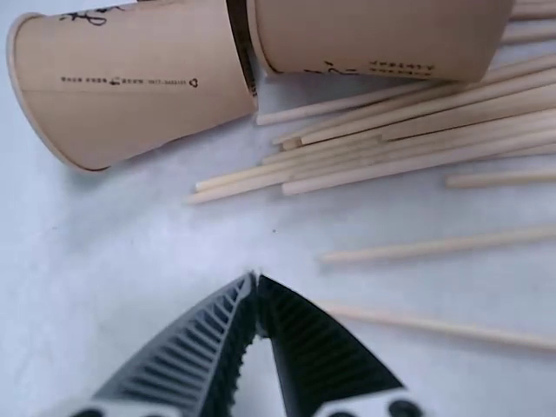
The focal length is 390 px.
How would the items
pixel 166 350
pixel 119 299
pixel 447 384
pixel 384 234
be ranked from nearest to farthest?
1. pixel 166 350
2. pixel 447 384
3. pixel 384 234
4. pixel 119 299

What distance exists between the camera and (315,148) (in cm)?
17.8

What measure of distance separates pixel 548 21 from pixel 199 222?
0.579 ft

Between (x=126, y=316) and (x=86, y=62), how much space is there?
11.1cm

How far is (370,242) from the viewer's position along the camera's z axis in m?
0.16

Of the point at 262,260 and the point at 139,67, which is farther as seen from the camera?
the point at 262,260

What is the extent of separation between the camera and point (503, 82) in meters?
0.16

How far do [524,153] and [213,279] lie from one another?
0.449 ft

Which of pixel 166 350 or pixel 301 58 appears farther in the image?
pixel 301 58

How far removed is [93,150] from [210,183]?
0.170 feet

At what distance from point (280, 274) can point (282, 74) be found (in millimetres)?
100

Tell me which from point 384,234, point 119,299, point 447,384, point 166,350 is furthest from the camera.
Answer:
point 119,299

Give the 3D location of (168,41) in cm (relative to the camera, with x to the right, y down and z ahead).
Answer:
(-4.0, -6.2, 14.6)

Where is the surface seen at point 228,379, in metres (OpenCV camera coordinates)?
(-0.011, 0.039, 0.092)

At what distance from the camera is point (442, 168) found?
6.30 inches

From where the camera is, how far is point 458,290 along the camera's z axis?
14.5 centimetres

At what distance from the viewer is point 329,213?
0.17m

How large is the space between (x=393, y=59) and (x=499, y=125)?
0.168 feet

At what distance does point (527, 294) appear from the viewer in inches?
5.45

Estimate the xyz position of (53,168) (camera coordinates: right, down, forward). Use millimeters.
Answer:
(-128, -23, 225)

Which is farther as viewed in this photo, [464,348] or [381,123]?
[381,123]

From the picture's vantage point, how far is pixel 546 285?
13.8 cm

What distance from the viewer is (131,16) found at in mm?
148
